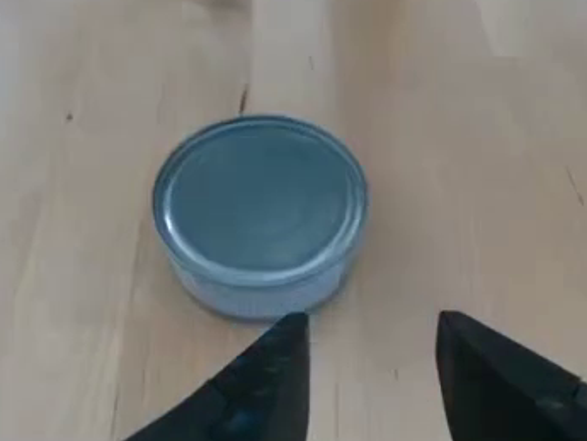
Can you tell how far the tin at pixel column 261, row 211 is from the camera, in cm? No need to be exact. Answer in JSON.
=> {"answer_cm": 21}
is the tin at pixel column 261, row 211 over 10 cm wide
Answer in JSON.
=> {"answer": false}
